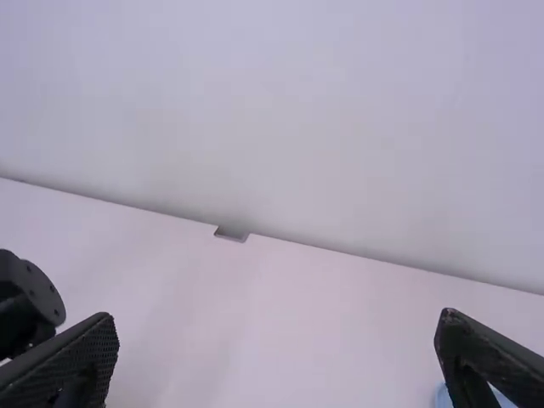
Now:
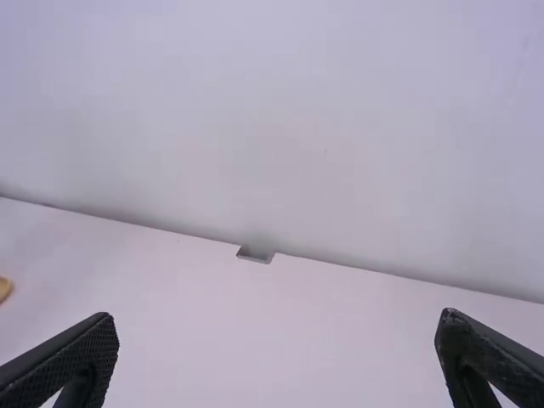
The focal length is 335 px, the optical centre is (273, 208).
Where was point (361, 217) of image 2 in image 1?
[329, 202]
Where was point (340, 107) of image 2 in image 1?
[316, 102]
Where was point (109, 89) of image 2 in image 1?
[98, 69]
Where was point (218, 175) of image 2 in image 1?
[201, 158]
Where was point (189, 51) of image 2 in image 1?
[180, 40]
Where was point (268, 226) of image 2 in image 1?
[244, 208]
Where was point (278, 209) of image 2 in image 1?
[255, 192]
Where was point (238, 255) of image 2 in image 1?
[215, 234]
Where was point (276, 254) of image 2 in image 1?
[251, 234]
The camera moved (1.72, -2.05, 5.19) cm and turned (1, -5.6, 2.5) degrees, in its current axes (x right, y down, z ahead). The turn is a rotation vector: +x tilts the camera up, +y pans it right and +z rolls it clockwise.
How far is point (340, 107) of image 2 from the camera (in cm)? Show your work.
Same point in image 1: (316, 102)
Lens distortion: small
Corrected for the turn = (316, 102) rotated by (-1, 5.6, -2.5) degrees = (345, 104)
Disparity in x = 345 − 340 = 5 px, too small to triangulate
Depth by eye ≈ 44.0 cm
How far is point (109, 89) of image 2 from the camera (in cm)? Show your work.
Same point in image 1: (98, 69)
Lens distortion: small
Corrected for the turn = (98, 69) rotated by (-1, 5.6, -2.5) degrees = (133, 88)
Disparity in x = 133 − 109 = 24 px
Pixels from centre = 133 − 273 = -140 px
Depth = (focal length × move right − pixels from centre × move ahead) / disparity = (335 × 1.72 − (-140) × 5.19) / 24 = (576.2 − (-726.6)) / 24 = 1302.8 / 24 = 54.3 cm
